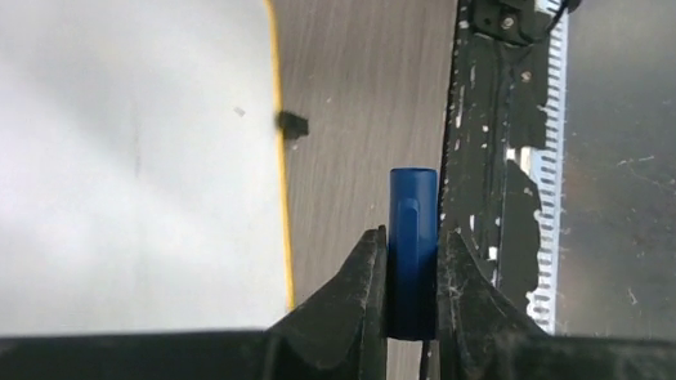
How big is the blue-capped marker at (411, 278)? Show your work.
Actual span ≈ 3.8 cm
Endpoints: (411, 339), (413, 169)
Span in pixels = √((413 − 411)² + (339 − 169)²) = 170 px
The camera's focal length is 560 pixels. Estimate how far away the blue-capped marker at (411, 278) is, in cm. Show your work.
Depth = focal length × actual span / span in pixels = 560 × 3.8 / 170 = 12.5 cm
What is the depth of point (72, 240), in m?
0.209
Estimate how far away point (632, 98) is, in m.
0.609
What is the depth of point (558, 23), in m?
0.578
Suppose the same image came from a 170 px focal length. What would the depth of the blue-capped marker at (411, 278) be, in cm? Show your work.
Depth = focal length × actual span / span in pixels = 170 × 3.8 / 170 = 3.8 cm
